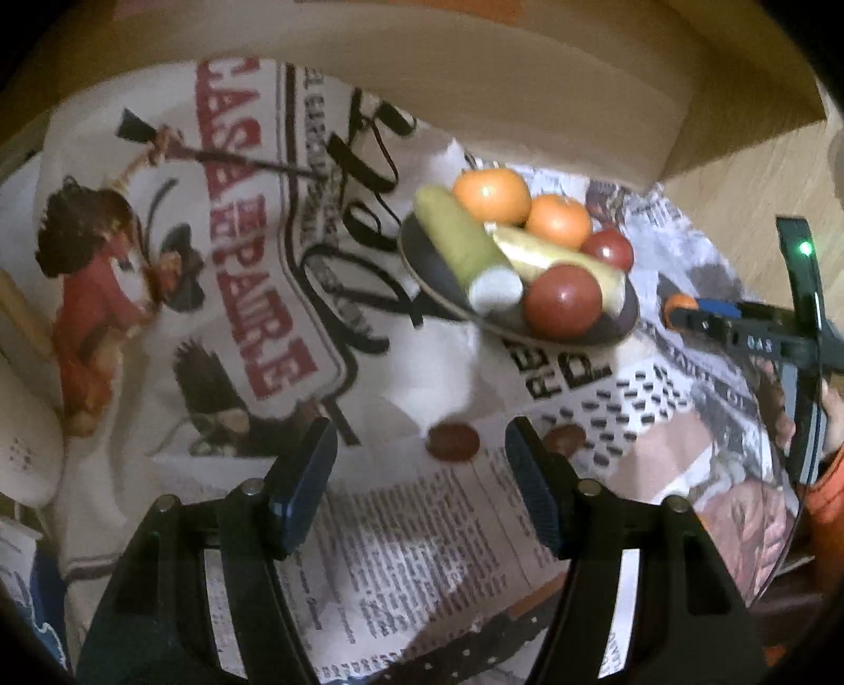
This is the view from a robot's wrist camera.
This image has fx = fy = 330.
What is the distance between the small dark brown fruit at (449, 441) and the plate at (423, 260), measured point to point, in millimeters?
Close to 120 millimeters.
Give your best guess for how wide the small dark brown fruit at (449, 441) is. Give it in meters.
Roughly 0.027 meters.
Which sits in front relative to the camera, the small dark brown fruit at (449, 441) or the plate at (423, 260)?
That would be the small dark brown fruit.
